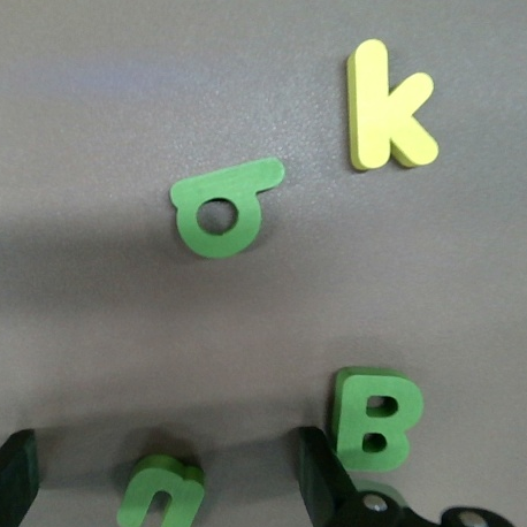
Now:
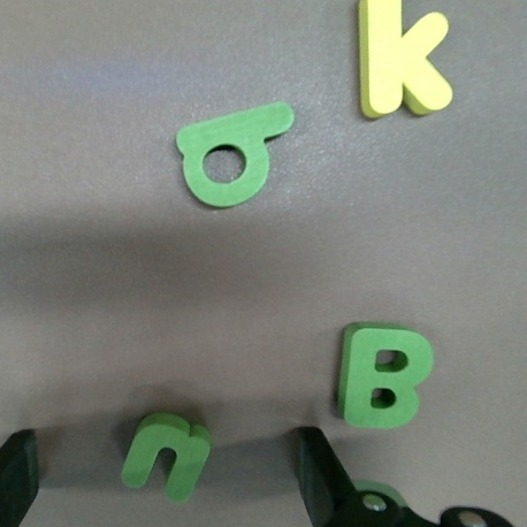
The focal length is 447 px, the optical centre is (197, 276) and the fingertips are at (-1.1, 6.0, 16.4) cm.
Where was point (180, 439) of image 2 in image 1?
[175, 482]
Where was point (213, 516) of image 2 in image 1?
out of view
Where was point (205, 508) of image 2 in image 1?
out of view
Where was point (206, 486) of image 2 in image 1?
[202, 524]
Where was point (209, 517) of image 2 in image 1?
out of view
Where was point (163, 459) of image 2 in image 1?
[159, 503]
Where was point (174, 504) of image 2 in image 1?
out of view
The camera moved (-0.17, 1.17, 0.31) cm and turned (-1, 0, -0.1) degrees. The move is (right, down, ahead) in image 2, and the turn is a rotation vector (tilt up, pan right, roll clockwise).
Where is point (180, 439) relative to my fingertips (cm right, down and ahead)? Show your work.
Same point in image 1: (175, 482)
Lens distortion: small
With the camera's turn undone = (175, 482) rotated by (1, 0, 0.1) degrees = (175, 473)
Disparity in y = 473 - 439 = 34 px
Pixels from centre = 473 - 276 = 197 px
Depth = (focal length · move down - pixels from centre · move ahead) / disparity = (447 · 1.17 - 197 · 0.31) / 34 = (522.99 - 61.07) / 34 = 461.92 / 34 = 13.6 cm
Right of the camera = (x - centre x) · depth / focal length = (180 - 197) · 13.6 / 447 = -0.5 cm
Down from the camera = (y - centre y) · depth / focal length = (439 - 276) · 13.6 / 447 = 5.0 cm
Offset = (right, down, depth) - fingertips = (-0.5, 5.0, 13.6) - (-1.1, 6.0, 16.4) = (0.6, -1.0, -2.8) cm
Between the fingers? maybe
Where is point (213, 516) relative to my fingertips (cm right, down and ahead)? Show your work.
Same point in image 1: out of view, so can't triangulate
Depth ≈ 14.7 cm
Right of the camera = (x - centre x) · depth / focal length = (213 - 197) · 14.7 / 447 = 0.5 cm
Down from the camera = (y - centre y) · depth / focal length = (516 - 276) · 14.7 / 447 = 7.9 cm
Offset = (right, down, depth) - fingertips = (0.5, 7.9, 14.7) - (-1.1, 6.0, 16.4) = (1.6, 1.9, -1.7) cm
Between the fingers? maybe
